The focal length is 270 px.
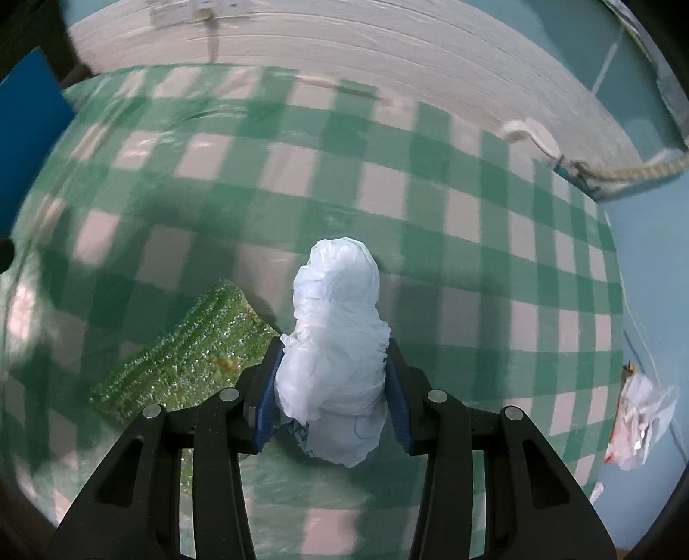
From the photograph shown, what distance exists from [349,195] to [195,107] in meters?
0.134

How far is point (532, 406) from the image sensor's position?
136 mm

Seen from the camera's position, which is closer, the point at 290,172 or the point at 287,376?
the point at 287,376

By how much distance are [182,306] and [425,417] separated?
0.124 m

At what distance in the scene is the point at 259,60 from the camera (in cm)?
55.0

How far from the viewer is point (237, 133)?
14.8 cm

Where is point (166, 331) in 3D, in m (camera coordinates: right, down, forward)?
(-0.088, 0.028, 0.119)

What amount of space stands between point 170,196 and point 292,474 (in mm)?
172

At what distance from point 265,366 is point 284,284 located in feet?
0.179

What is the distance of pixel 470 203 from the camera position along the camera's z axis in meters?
0.164

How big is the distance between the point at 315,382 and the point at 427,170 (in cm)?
15.1

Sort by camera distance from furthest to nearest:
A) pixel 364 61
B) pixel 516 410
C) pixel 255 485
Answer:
pixel 364 61 → pixel 255 485 → pixel 516 410

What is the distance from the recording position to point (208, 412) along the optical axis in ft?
0.216

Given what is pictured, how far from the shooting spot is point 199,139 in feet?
0.473

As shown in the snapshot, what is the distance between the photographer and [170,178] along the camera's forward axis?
0.137 metres

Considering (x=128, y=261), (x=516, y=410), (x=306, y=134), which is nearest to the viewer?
(x=516, y=410)

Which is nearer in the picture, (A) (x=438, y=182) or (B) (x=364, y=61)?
(A) (x=438, y=182)

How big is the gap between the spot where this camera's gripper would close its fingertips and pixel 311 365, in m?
0.046

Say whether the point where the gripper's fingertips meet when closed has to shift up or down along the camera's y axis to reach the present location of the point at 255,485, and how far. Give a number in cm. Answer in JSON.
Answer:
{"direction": "down", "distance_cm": 6.9}

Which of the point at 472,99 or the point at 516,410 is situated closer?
the point at 516,410

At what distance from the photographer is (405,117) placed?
161 millimetres

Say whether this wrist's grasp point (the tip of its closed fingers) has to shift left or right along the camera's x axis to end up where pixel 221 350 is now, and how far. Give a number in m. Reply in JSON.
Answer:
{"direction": "left", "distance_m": 0.057}

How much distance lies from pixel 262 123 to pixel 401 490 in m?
0.244

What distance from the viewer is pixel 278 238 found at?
5.58 inches

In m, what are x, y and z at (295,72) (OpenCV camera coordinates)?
(-0.028, -0.154, 0.153)

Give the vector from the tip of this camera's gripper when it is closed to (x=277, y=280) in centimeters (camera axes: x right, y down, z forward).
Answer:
(-3.0, -3.6, 0.8)

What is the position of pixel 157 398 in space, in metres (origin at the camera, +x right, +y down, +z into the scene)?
(-0.092, 0.062, 0.107)
